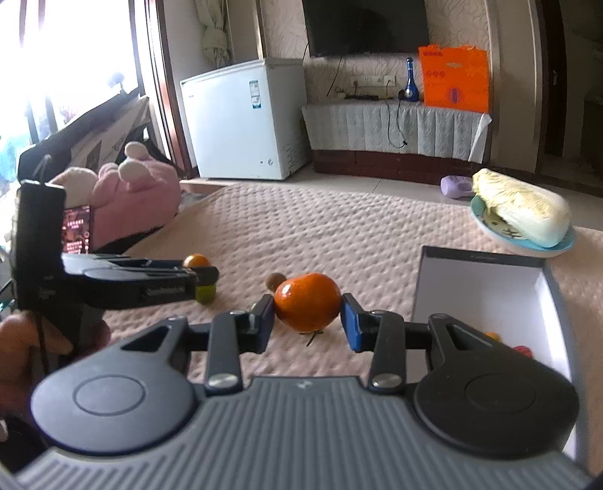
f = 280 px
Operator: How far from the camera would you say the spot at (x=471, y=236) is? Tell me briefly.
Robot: Close to 1.3 ft.
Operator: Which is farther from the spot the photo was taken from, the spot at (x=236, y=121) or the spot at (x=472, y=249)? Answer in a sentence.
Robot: That's the spot at (x=236, y=121).
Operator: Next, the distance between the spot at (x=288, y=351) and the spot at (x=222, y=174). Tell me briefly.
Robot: Just about 6.7 ft.
